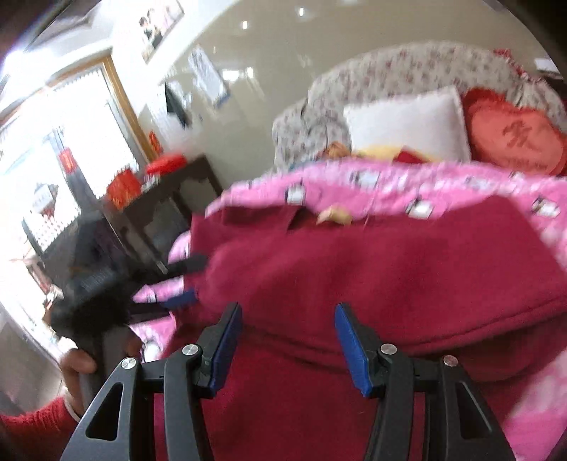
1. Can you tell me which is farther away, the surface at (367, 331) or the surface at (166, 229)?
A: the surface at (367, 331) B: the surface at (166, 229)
B
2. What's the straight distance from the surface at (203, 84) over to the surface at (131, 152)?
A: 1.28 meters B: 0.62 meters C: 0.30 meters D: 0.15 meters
A
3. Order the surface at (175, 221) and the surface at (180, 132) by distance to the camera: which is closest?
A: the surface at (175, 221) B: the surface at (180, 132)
B
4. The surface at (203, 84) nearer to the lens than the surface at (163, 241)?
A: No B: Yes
B
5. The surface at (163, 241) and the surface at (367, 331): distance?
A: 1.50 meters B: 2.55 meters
B
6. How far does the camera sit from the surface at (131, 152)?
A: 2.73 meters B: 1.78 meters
B
